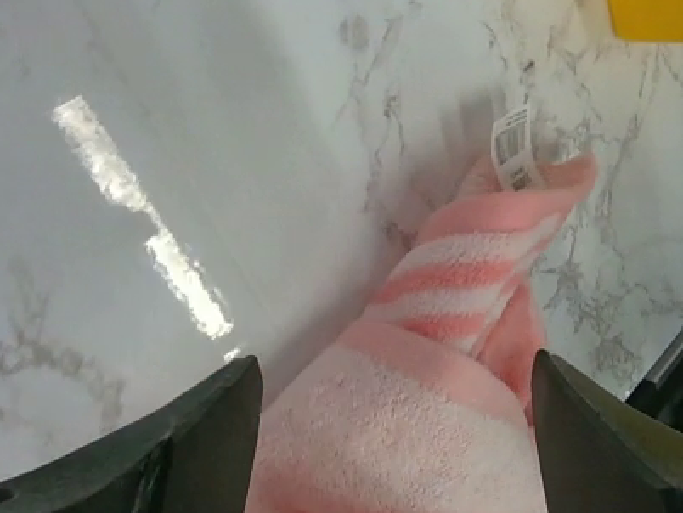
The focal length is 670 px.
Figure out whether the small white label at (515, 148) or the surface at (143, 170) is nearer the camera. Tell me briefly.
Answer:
Going with the surface at (143, 170).
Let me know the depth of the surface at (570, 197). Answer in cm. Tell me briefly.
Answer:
It's roughly 26.6 centimeters from the lens.
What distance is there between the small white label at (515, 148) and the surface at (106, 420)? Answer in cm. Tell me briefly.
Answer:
Around 20.3 centimeters, point to point.
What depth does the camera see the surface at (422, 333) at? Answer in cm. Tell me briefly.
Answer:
It's about 24.0 centimeters away.
